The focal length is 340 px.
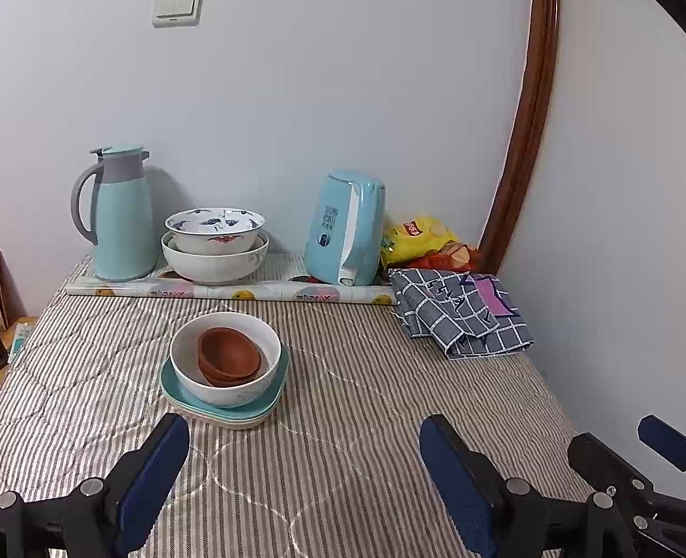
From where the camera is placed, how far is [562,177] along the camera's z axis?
628mm

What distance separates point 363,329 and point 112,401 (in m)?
0.39

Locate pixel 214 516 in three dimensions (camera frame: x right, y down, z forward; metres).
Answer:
(-0.114, 0.216, 0.232)

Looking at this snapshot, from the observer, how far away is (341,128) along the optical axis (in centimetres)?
64.3

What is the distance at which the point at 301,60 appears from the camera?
1.818ft

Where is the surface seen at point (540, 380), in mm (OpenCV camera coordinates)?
(379, 174, 532)

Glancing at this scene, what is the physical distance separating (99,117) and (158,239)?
1.002 feet

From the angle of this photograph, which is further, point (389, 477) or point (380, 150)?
point (380, 150)

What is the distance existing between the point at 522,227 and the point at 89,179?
99.3cm

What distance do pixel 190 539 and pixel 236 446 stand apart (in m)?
0.12

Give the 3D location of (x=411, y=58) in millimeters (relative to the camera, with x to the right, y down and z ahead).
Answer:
(160, -480, 598)

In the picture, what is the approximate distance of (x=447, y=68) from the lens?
24.56 inches

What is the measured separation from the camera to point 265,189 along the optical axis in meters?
0.66

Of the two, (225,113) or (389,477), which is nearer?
(389,477)

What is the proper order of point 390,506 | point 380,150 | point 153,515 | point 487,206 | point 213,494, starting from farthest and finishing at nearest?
point 487,206, point 380,150, point 390,506, point 213,494, point 153,515

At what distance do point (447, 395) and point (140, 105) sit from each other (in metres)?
0.74

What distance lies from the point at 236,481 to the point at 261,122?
606 millimetres

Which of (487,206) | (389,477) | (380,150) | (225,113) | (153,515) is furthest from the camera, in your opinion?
(487,206)

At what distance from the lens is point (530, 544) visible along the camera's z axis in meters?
0.05

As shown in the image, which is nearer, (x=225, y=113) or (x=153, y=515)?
(x=153, y=515)

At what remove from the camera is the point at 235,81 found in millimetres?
541

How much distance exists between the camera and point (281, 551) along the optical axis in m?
0.22

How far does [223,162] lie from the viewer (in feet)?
2.00
